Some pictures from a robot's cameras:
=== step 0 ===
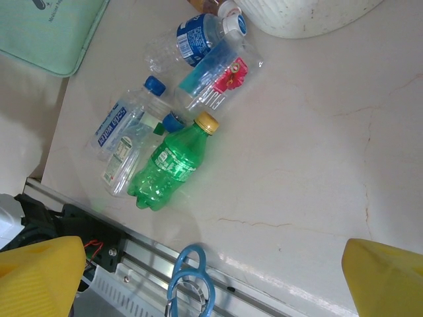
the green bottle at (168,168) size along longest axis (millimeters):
158
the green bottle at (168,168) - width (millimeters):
57
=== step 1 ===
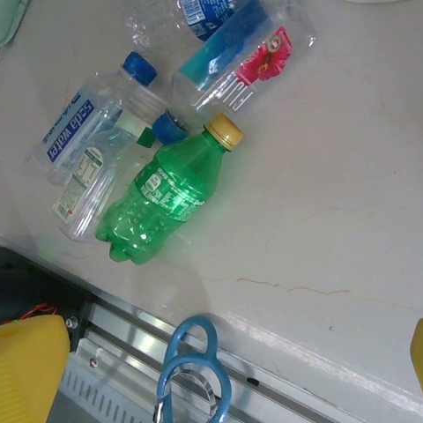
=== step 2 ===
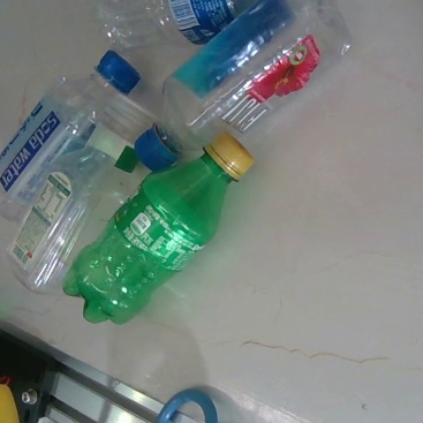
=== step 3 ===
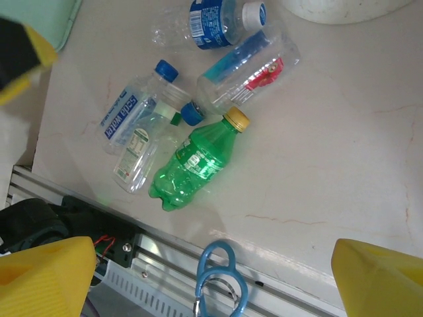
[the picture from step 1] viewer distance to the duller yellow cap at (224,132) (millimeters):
280
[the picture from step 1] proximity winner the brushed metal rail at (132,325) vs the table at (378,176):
table
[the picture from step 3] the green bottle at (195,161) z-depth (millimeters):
309
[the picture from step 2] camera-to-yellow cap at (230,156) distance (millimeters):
287
